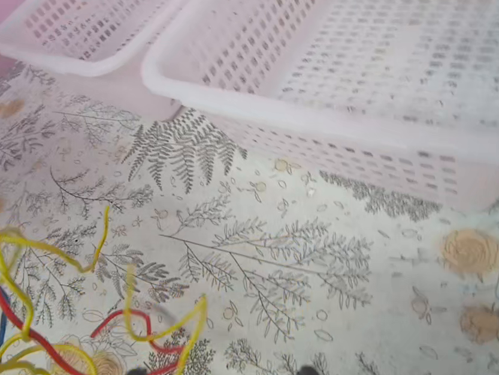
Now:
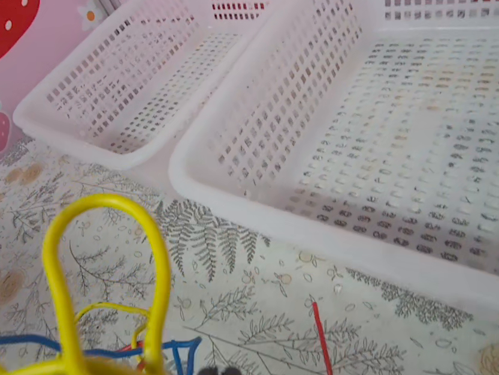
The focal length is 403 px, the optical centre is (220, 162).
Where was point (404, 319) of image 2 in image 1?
[373, 214]
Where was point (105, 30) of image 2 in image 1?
out of view
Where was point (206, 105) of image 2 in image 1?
[182, 11]
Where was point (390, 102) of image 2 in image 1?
[372, 20]
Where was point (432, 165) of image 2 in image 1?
[409, 74]
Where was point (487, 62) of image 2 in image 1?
out of view
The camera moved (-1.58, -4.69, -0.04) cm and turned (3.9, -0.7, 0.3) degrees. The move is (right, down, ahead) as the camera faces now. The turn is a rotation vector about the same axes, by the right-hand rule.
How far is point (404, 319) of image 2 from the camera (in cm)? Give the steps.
Match in image 1: (373, 214)
Lens distortion: small, but non-square pixels can throw off triangulation
Estimated depth ≈ 26.9 cm
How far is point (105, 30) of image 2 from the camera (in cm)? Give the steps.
Match in image 1: out of view, so can't triangulate
Estimated depth ≈ 53.9 cm
